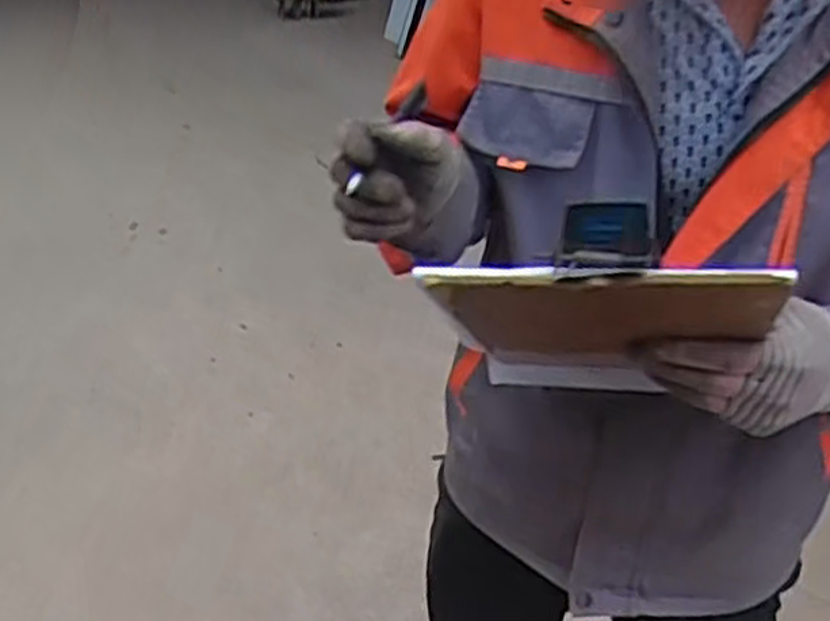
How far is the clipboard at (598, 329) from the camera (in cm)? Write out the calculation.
Edges: (415, 280), (796, 283)
True size ≈ 26.3 cm
Apparent size = √((796 − 415)² + (283 − 280)²) = 381 px
Focal length ≈ 910 px
Depth = focal length × true size ÷ apparent size = 910 × 26.3 ÷ 381 = 62.8 cm
